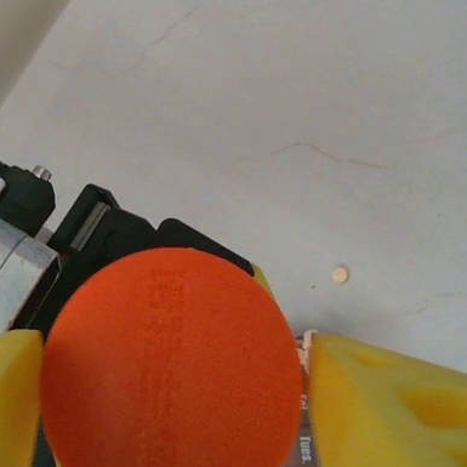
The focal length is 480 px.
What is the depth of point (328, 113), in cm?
40.1
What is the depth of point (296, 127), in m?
0.412
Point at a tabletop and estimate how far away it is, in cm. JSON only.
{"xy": [368, 75], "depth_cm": 39.3}
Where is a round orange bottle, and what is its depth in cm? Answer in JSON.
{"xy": [167, 403], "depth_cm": 8.1}
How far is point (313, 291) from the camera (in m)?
0.363
